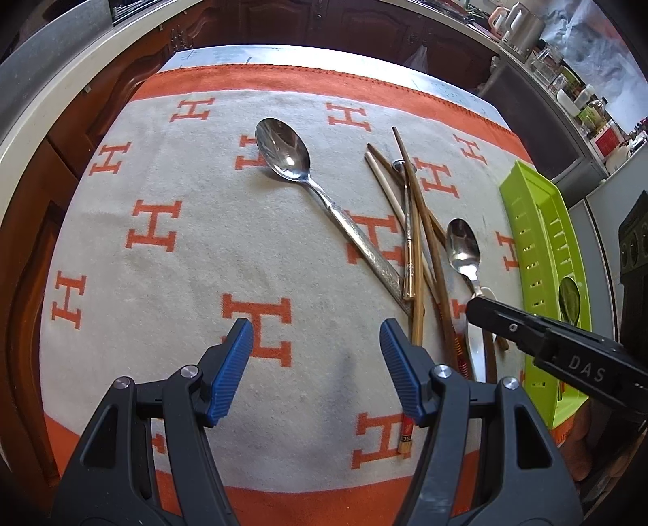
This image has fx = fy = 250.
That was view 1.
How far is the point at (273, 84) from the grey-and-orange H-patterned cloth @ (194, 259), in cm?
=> 23 centimeters
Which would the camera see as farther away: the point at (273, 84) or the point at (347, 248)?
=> the point at (273, 84)
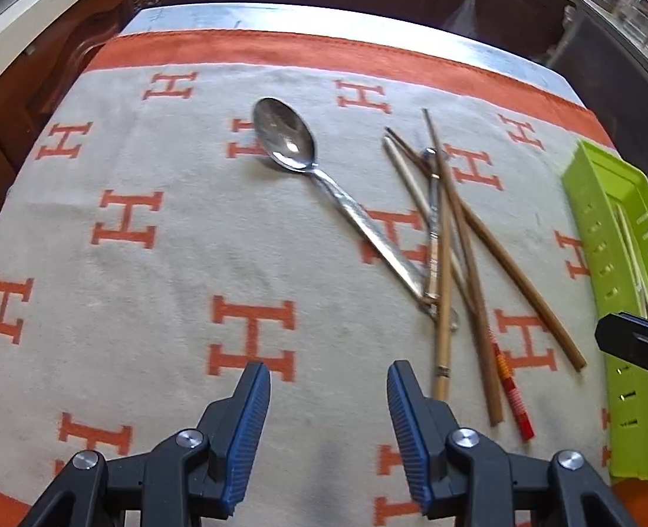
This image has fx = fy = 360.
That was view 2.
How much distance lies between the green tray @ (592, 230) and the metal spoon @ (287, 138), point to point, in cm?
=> 26 centimeters
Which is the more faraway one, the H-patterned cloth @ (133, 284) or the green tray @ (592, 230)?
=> the green tray
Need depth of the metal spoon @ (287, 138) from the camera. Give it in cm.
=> 24 centimeters
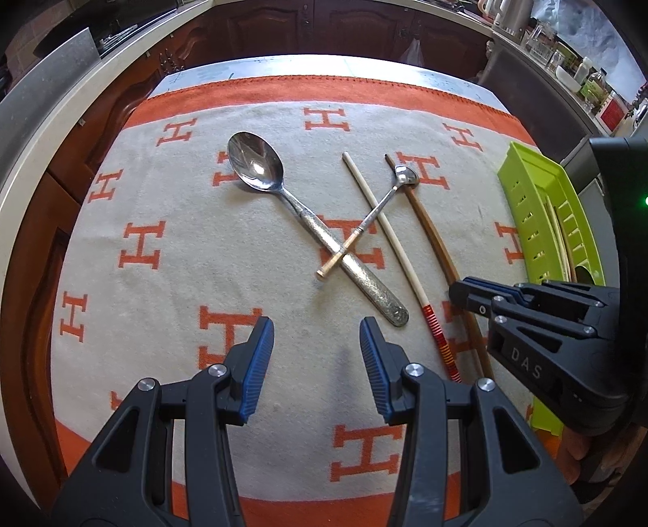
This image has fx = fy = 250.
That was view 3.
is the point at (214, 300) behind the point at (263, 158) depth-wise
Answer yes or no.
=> no
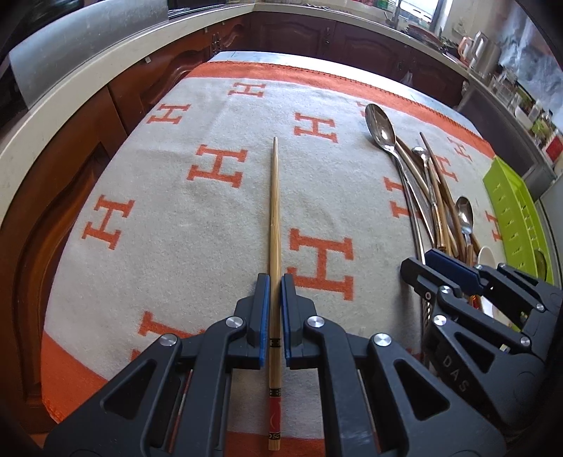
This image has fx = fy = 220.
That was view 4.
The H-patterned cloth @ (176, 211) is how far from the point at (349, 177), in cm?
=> 15 centimeters
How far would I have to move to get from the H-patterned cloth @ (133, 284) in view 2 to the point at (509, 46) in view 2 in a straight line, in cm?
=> 122 centimeters
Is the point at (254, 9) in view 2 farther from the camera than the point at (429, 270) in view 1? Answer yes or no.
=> yes
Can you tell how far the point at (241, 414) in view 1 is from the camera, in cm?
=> 13 centimeters
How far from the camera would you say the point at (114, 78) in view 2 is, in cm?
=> 28 centimeters
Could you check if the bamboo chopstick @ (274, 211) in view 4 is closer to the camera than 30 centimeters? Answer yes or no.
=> yes
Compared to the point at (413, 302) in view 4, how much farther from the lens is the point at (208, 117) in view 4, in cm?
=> 8 centimeters
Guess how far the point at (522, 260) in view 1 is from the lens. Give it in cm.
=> 21 centimeters
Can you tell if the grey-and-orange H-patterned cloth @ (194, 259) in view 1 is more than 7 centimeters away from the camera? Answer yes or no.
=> yes
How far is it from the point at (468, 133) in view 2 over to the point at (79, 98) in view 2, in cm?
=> 37 centimeters
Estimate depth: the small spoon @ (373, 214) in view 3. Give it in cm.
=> 19 centimeters
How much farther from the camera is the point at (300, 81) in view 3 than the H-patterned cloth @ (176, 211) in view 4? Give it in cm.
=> 13 centimeters
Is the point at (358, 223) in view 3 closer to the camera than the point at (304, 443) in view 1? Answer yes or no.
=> no
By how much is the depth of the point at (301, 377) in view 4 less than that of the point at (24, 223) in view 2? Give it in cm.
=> 10 centimeters
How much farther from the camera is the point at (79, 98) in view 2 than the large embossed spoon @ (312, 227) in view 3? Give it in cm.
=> 8 centimeters
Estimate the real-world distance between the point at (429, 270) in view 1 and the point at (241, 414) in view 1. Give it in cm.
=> 17 centimeters
